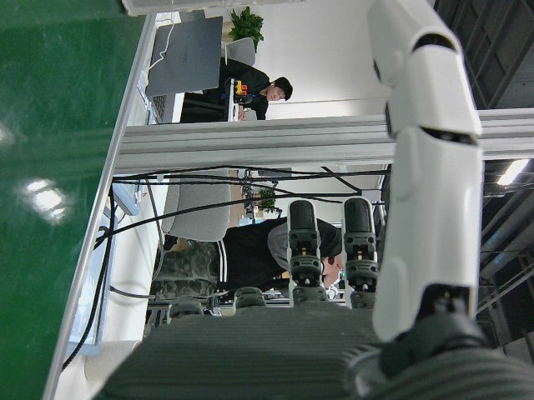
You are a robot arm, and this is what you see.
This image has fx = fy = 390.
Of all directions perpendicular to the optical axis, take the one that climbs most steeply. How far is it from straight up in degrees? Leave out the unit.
1
